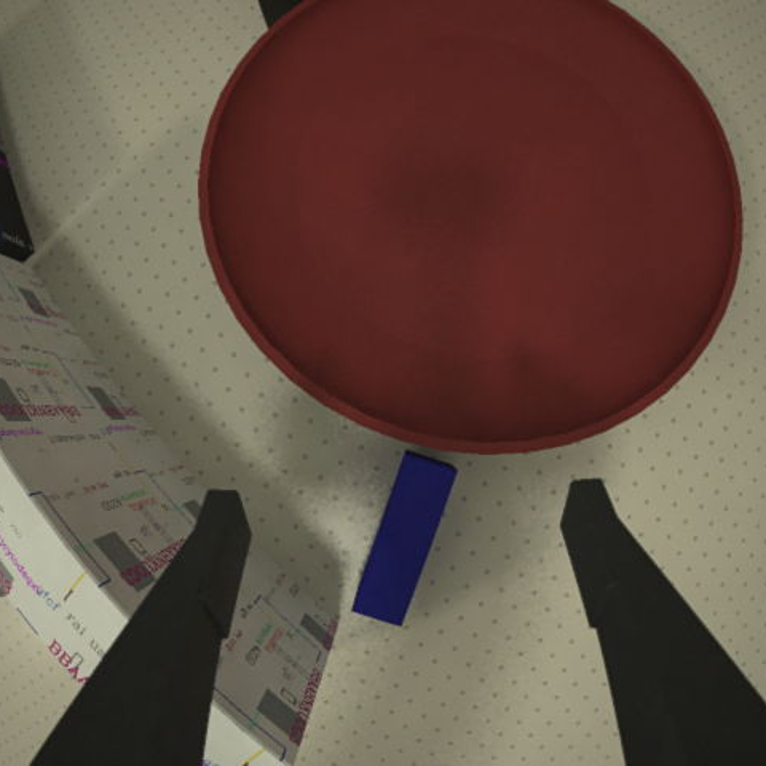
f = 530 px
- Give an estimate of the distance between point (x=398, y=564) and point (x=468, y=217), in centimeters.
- around 15.6 cm
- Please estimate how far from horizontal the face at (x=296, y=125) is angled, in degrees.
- around 16 degrees
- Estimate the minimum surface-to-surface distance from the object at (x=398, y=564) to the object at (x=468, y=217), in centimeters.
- around 0.5 cm
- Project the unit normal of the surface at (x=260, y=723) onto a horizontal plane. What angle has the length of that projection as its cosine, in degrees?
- around 0 degrees
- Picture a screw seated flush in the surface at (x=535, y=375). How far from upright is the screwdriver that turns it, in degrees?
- around 17 degrees
